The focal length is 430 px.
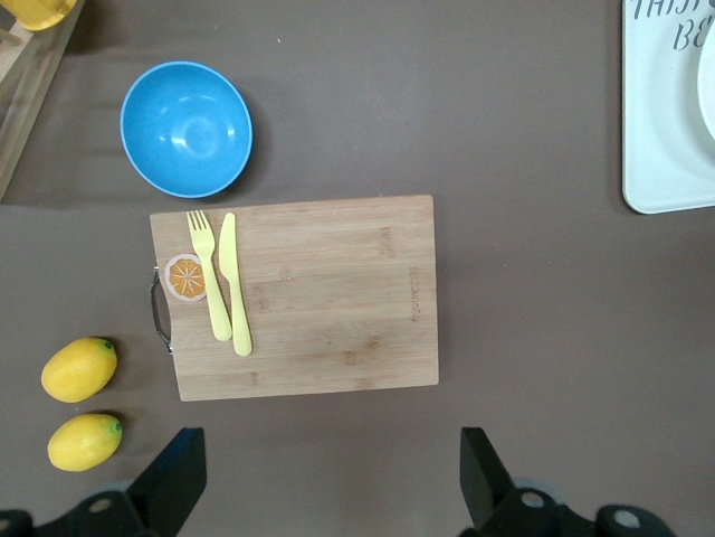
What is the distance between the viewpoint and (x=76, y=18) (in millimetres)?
459

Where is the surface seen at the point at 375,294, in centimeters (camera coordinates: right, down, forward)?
(1.8, 2.6, 52.0)

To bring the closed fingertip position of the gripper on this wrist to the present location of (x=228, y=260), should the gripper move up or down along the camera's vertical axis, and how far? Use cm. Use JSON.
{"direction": "up", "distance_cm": 7.8}

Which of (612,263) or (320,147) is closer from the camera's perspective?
(320,147)

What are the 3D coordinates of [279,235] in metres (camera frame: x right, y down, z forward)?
(-0.094, -0.044, 0.504)

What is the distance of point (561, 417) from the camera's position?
22.49 inches

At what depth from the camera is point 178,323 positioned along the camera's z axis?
52.3cm

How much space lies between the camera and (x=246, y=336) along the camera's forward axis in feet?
1.719

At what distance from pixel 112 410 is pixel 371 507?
1.211ft

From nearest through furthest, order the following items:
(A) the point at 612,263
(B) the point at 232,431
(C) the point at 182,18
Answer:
1. (C) the point at 182,18
2. (A) the point at 612,263
3. (B) the point at 232,431

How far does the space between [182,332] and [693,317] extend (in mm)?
640

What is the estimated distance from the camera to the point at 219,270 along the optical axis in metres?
0.508

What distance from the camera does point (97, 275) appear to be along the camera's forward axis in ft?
1.712

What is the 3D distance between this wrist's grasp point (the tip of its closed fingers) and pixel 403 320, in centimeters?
36.8

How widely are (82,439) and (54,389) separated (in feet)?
0.230

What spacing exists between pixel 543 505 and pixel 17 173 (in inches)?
24.23

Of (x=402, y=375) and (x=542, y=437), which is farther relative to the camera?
(x=542, y=437)

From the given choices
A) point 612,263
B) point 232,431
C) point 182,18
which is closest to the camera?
point 182,18

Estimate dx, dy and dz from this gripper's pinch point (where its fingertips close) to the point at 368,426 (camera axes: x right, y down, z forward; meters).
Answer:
(0.020, 0.140, 0.405)

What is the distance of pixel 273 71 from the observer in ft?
1.573

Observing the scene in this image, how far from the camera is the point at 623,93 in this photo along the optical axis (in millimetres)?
488

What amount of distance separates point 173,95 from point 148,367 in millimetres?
329

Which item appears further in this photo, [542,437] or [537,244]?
[542,437]

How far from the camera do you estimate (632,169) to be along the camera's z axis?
0.506 m

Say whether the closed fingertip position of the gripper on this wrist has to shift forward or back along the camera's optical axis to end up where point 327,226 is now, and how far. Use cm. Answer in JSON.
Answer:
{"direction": "forward", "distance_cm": 33.8}

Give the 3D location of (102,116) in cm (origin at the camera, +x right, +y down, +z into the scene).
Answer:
(-29.3, -17.7, 48.5)

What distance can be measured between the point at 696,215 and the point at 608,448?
0.321 metres
